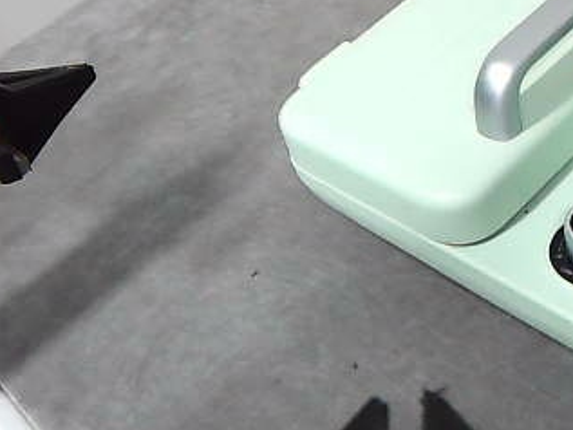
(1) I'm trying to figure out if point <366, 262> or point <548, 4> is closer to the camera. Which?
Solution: point <548, 4>
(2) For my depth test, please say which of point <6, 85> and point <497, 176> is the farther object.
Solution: point <6, 85>
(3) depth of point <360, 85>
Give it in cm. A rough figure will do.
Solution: 48 cm
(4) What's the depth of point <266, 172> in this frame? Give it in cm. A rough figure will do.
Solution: 60 cm
